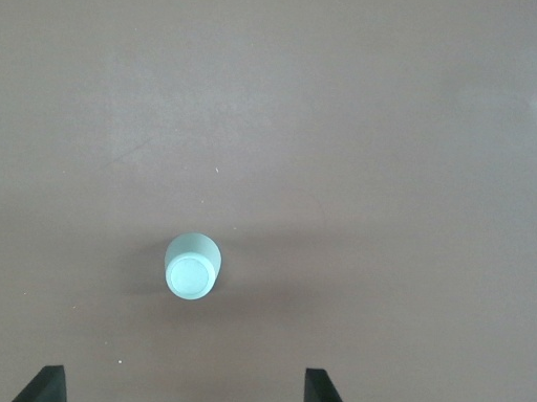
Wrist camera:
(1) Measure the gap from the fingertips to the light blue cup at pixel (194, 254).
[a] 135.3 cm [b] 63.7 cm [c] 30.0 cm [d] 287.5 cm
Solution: [c] 30.0 cm
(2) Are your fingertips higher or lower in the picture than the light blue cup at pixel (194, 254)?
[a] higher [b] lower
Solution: [b] lower
